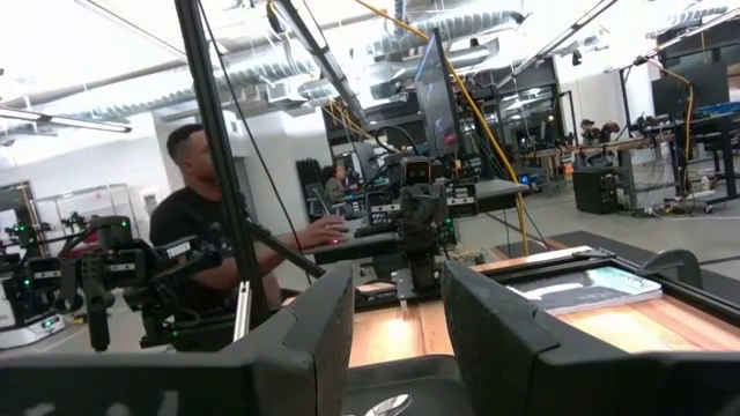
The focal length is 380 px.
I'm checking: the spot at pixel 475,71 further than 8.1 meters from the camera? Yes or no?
no

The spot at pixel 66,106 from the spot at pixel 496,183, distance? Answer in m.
5.78

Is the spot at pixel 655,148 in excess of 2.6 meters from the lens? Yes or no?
yes

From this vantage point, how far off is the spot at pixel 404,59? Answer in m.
5.40

